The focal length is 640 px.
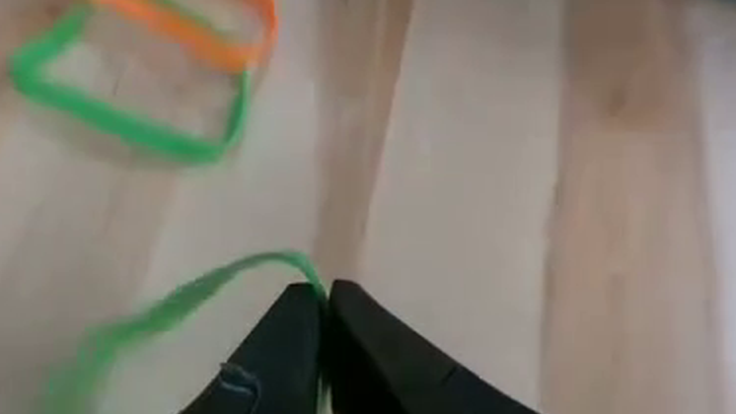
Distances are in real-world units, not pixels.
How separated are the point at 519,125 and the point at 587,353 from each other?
6.2 centimetres

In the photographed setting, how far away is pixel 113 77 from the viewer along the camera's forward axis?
158mm

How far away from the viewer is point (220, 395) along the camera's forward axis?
0.217 ft

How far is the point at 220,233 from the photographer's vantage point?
14.6 cm

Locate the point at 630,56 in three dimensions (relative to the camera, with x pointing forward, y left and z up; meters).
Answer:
(0.202, -0.076, 0.045)

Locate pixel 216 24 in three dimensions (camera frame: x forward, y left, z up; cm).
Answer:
(17.3, 4.2, 5.0)

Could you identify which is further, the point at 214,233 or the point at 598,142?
the point at 598,142

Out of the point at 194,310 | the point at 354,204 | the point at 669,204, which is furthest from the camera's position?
the point at 669,204

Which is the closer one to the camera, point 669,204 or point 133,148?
point 133,148

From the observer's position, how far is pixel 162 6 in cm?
17.2

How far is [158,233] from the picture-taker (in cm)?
14.2

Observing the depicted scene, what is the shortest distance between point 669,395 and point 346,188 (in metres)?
0.086

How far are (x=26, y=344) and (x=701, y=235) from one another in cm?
16.4

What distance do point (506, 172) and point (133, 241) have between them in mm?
95

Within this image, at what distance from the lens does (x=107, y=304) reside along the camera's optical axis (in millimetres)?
132

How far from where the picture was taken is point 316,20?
7.15 inches

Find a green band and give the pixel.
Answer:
(160,316)

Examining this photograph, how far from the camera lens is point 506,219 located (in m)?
0.165
